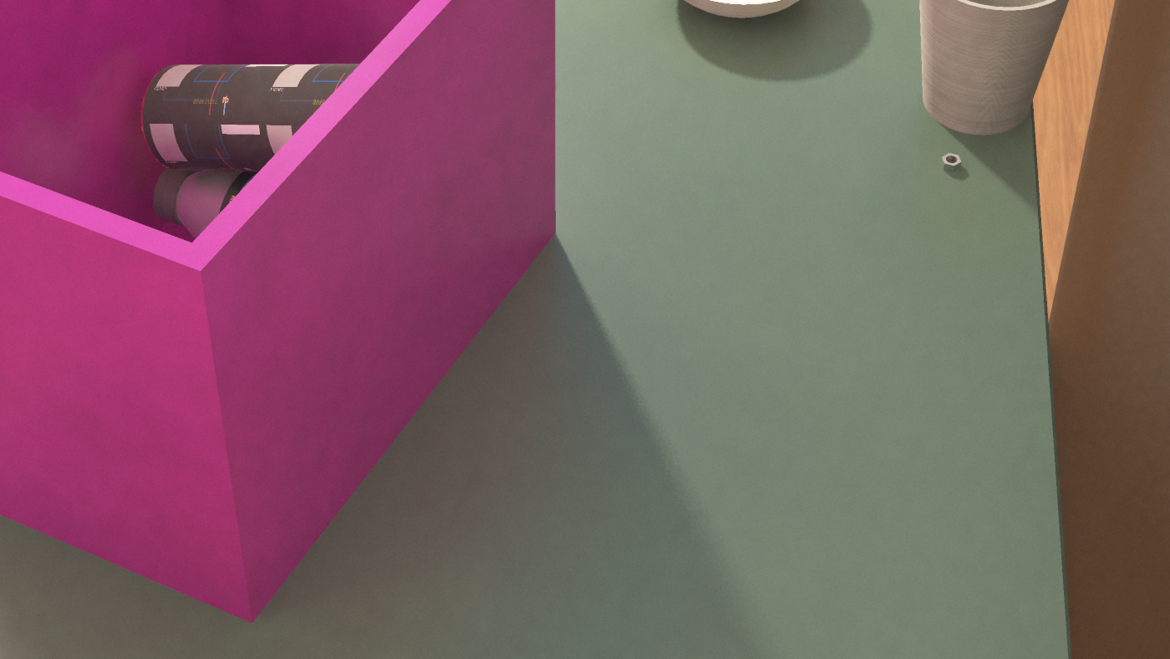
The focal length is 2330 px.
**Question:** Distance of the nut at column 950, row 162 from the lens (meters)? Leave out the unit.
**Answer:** 1.30

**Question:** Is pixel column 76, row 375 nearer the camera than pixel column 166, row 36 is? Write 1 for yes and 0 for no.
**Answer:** 1

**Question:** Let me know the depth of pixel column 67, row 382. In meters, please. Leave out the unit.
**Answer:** 1.01

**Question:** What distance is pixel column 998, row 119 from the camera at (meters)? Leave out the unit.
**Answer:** 1.31

